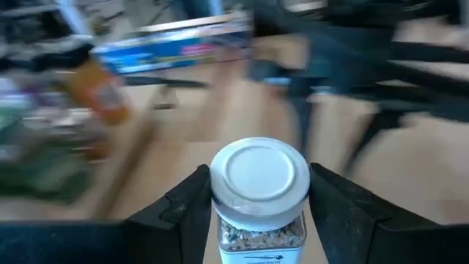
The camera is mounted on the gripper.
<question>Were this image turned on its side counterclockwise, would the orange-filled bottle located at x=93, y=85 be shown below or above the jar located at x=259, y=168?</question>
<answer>below</answer>
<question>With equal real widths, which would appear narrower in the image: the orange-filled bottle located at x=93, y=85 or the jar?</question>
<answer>the orange-filled bottle</answer>
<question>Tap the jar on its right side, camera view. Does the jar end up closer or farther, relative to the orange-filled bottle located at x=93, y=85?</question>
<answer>closer</answer>
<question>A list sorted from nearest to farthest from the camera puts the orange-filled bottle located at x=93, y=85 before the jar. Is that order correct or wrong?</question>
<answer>wrong</answer>
